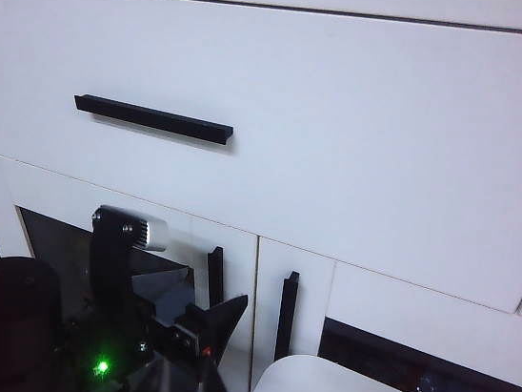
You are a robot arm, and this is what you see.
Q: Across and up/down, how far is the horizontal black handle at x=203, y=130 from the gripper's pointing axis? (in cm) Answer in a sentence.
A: The sideways and vertical offset from the gripper's axis to the horizontal black handle at x=203, y=130 is 1.2 centimetres left and 5.0 centimetres down.
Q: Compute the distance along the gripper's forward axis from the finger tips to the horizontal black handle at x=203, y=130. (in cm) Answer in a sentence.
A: Depth-wise, along the approach, the horizontal black handle at x=203, y=130 lies in front of the fingers by 25.5 centimetres.
